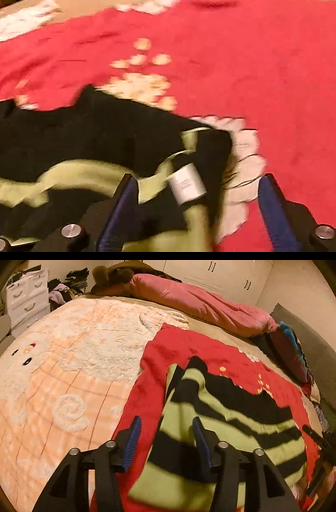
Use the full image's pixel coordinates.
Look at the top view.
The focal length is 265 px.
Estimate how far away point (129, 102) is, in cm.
23.7
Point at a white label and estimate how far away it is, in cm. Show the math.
Position in the image: (188, 184)
Edges: (173, 191), (200, 177)
Span in the image = √((200 − 173)² + (191 − 177)²) = 30 px
Real span ≈ 1.8 cm
Depth = focal length × real span / span in the image = 265 × 1.8 / 30 = 15.9 cm
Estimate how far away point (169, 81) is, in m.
0.265
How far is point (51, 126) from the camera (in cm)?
24.0
